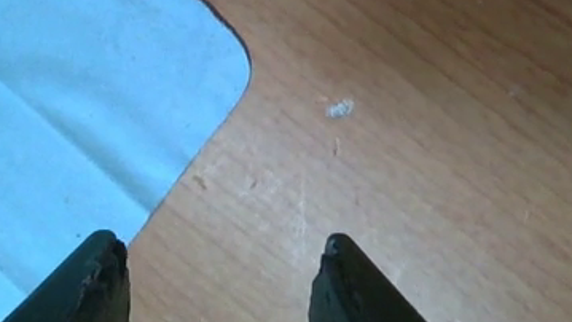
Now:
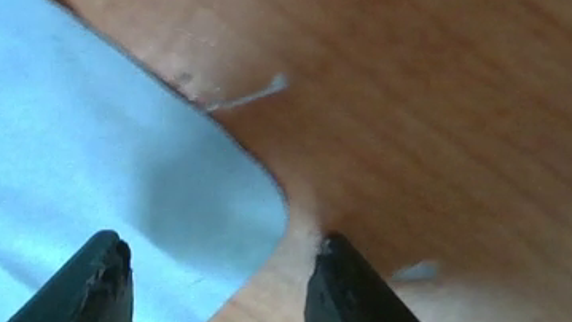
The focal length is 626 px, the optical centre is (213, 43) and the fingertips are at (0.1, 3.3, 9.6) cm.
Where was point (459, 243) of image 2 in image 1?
[366, 85]
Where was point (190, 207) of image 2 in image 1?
[183, 67]
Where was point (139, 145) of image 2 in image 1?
[150, 22]
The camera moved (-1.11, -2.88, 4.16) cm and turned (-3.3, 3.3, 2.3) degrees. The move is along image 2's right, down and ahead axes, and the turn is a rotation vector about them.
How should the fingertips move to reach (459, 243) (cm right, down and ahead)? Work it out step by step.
In image 1: (366, 85)
Lens distortion: small
Corrected for the turn = (366, 85) rotated by (3.3, -3.3, -2.3) degrees = (329, 43)
Shift in y = 43 - 243 = -200 px
Pixels from centre = 43 - 43 = 0 px
Depth = (focal length × move down - pixels from centre × move ahead) / shift = (626 × (-2.88) - 0 × 4.16) / (-200) = (-1802.88 - 0) / (-200) = -1802.88 / (-200) = 9.0 cm
Right of the camera = (x - centre x) × depth / focal length = (459 - 213) × 9.0 / 626 = 3.5 cm
Down from the camera = (y - centre y) × depth / focal length = (243 - 43) × 9.0 / 626 = 2.9 cm
Offset = (right, down, depth) - fingertips = (3.5, 2.9, 9.0) - (0.1, 3.3, 9.6) = (3.4, -0.4, -0.6) cm
Between the fingers? maybe
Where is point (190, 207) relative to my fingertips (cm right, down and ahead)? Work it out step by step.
In image 1: (183, 67)
Lens distortion: small
Corrected for the turn = (183, 67) rotated by (3.3, -3.3, -2.3) degrees = (147, 33)
Shift in y = 33 - 207 = -174 px
Pixels from centre = 33 - 43 = -10 px
Depth = (focal length × move down - pixels from centre × move ahead) / shift = (626 × (-2.88) - (-10) × 4.16) / (-174) = (-1802.88 - (-41.6)) / (-174) = -1761.28 / (-174) = 10.1 cm
Right of the camera = (x - centre x) × depth / focal length = (190 - 213) × 10.1 / 626 = -0.4 cm
Down from the camera = (y - centre y) × depth / focal length = (207 - 43) × 10.1 / 626 = 2.6 cm
Offset = (right, down, depth) - fingertips = (-0.4, 2.6, 10.1) - (0.1, 3.3, 9.6) = (-0.5, -0.7, 0.5) cm
Between the fingers? maybe
